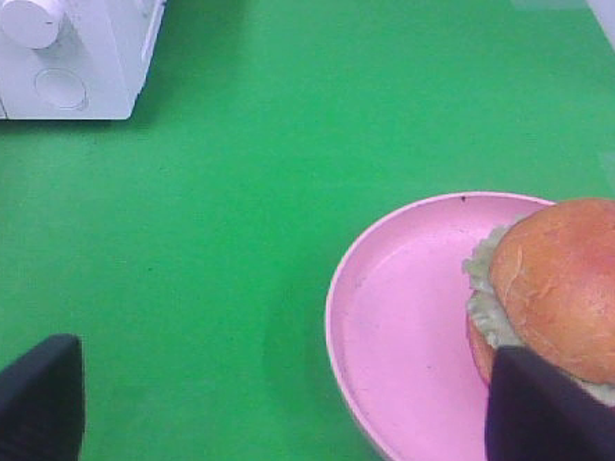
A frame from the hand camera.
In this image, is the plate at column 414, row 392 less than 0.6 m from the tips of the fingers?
Yes.

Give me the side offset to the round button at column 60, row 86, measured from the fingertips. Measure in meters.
left by 0.156

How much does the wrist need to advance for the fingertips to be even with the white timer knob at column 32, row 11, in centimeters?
35.1

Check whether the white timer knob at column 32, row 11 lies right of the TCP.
No.

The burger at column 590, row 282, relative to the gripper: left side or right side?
right

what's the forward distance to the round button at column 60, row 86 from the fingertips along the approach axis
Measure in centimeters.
39.3

